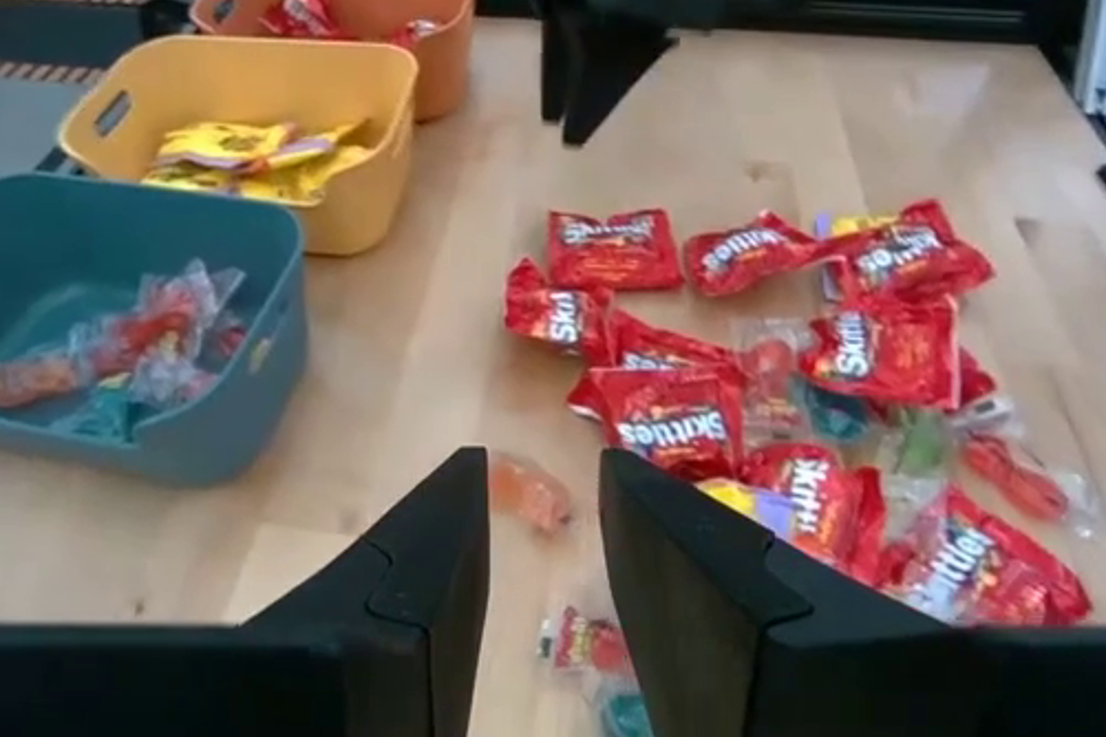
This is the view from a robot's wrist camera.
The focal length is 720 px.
Relative to the yellow packet located at column 224, row 146, which way is the candy located at column 614, row 254 in the photo: right or left?
Right
What is the camera-frame offset (left/right, up/down, forward/back) of the yellow packet located at column 224, row 146 relative to the teal bin located at column 36, row 254? Answer in inches.
3 inches to the right, 3 inches up and 3 inches forward
